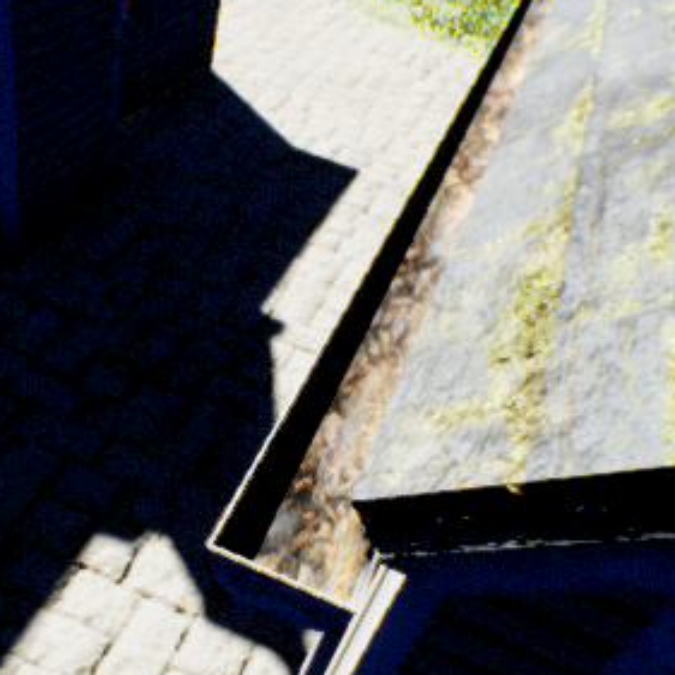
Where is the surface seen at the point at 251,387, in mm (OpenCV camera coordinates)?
(-787, 468, 6744)

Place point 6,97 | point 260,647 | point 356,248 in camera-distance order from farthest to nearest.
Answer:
point 356,248
point 6,97
point 260,647

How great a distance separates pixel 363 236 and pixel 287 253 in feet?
3.79

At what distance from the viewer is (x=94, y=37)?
7.73 meters

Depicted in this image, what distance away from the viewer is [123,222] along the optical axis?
8344 millimetres

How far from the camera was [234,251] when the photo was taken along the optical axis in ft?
27.7

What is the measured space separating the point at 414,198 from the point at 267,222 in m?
6.66

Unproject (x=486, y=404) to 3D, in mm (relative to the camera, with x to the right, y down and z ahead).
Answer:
(256, 126, 1386)

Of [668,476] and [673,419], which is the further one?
[673,419]

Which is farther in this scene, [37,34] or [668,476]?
[37,34]

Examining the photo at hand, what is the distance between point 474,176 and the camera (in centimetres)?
305

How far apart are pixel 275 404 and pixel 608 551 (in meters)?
5.45

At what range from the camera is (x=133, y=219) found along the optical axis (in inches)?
332

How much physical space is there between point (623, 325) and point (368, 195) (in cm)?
902

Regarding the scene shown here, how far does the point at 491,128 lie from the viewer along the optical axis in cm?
349

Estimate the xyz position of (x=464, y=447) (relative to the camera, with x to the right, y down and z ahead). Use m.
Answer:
(0.21, 0.19, 1.30)

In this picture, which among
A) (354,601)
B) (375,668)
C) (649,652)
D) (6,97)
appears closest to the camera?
(354,601)

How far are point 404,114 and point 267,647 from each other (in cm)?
985

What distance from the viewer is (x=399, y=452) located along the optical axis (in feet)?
4.46

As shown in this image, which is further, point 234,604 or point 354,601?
point 234,604

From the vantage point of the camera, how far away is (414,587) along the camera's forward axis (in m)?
2.23

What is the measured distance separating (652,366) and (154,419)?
5.27 meters

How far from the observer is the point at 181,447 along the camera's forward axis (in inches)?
234
